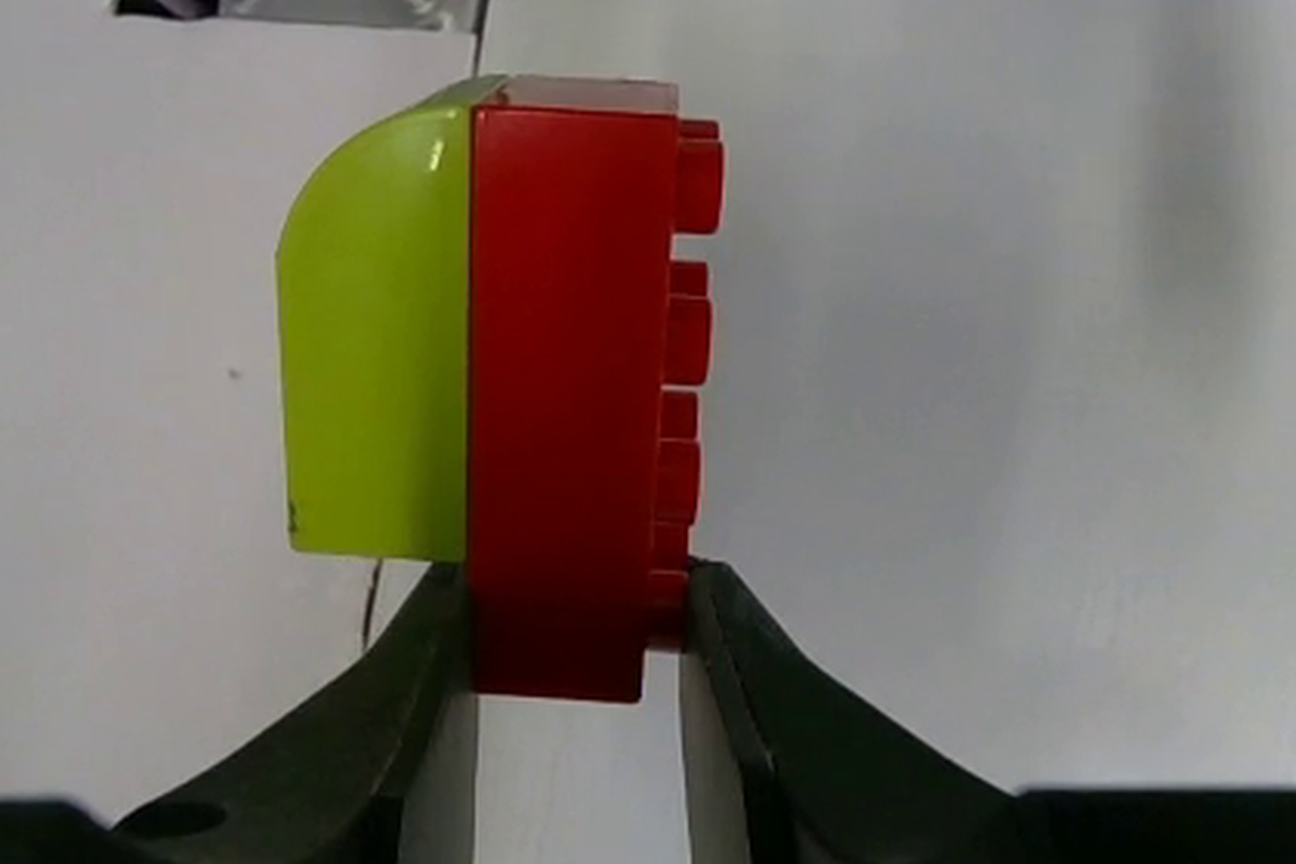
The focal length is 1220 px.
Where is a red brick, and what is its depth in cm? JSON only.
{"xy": [578, 402], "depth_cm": 12.0}
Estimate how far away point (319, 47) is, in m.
0.368
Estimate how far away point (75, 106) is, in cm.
39.2
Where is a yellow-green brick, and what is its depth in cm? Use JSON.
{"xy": [378, 325], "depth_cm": 12.0}
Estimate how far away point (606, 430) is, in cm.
12.1
